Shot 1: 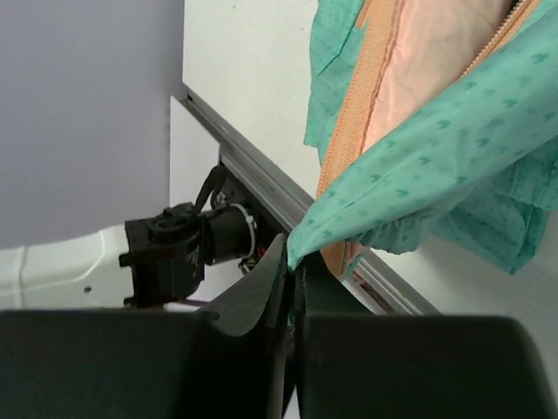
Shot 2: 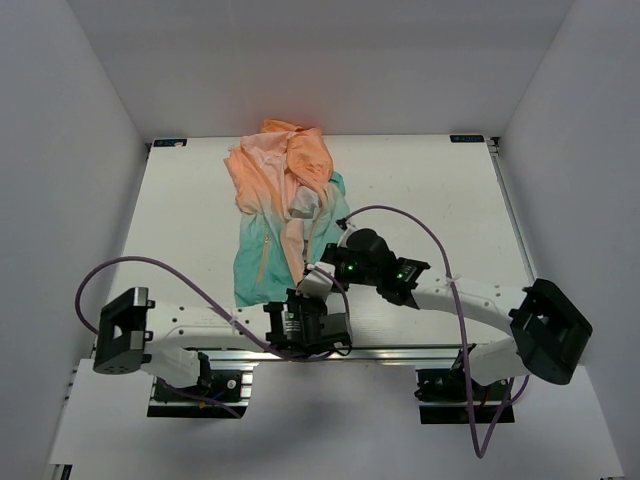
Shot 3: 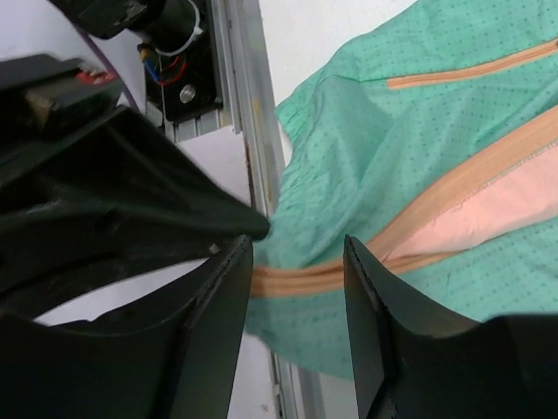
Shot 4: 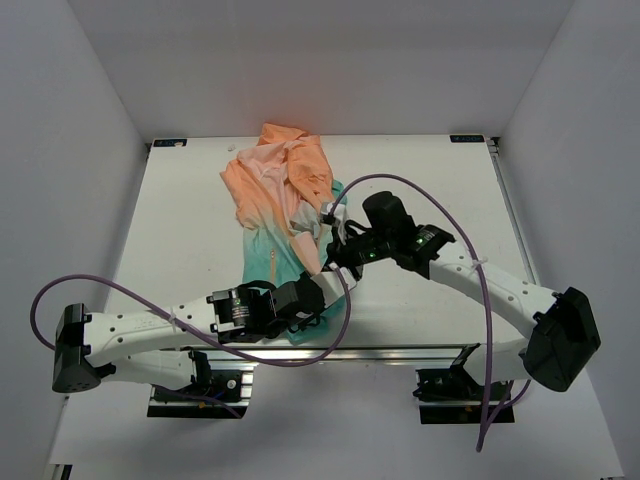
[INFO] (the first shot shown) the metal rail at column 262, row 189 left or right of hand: left
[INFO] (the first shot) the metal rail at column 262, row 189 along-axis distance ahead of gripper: 21 centimeters
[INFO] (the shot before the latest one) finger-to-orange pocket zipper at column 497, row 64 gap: 25 centimeters
